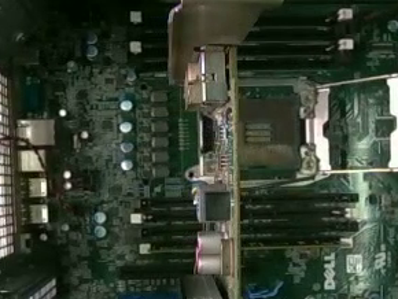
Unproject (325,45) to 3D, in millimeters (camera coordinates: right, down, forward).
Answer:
(88, -71, 388)

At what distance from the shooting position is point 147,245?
35.5 centimetres

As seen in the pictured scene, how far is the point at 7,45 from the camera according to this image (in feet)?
1.04

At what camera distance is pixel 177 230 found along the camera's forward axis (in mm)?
375

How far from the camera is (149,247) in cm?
35.5

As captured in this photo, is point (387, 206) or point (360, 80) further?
point (387, 206)

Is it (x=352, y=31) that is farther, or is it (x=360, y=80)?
(x=352, y=31)

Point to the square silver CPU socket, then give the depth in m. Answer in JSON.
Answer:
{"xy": [347, 130], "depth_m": 0.389}

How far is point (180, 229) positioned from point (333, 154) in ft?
0.39

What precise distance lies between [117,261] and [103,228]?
0.088 ft

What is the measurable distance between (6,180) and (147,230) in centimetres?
9.8

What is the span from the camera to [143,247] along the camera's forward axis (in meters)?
0.35

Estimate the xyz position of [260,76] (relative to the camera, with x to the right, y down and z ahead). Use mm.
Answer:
(43, -51, 389)

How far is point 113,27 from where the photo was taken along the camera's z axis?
38.4 centimetres

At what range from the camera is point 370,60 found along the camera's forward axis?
0.39 meters

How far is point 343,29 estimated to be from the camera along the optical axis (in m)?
0.38
